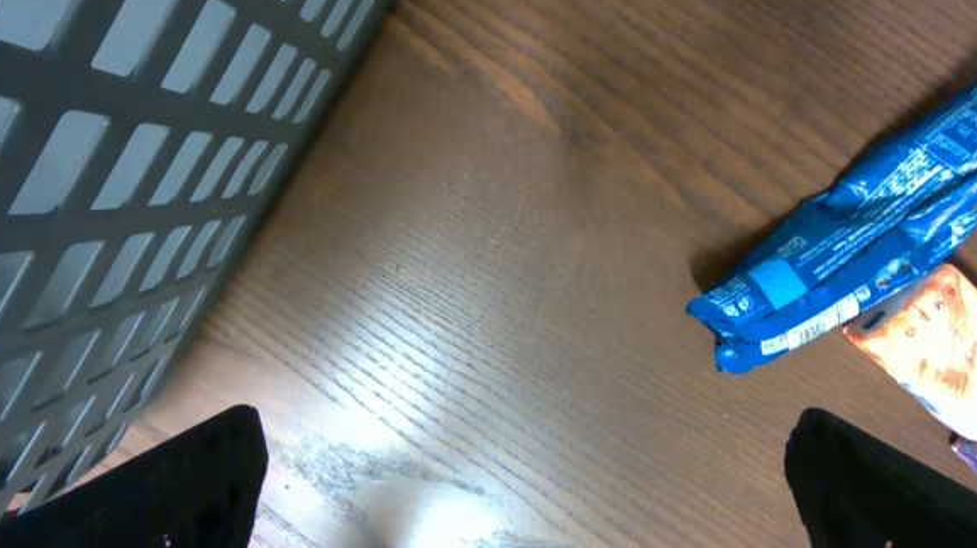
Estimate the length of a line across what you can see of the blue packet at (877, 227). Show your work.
Real span ≈ 5.6 cm
Edge pixels: (841, 179), (915, 278)
Span in pixels = sqrt((915 - 841)^2 + (278 - 179)^2) = 124 px
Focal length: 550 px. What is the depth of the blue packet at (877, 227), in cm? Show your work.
Distance = focal length * real span / span in pixels = 550 * 5.6 / 124 = 24.8 cm
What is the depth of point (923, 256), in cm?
25.1
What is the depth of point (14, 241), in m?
0.120
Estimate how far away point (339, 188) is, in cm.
28.6
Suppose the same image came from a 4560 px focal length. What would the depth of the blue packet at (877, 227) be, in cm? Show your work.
Distance = focal length * real span / span in pixels = 4560 * 5.6 / 124 = 205.9 cm
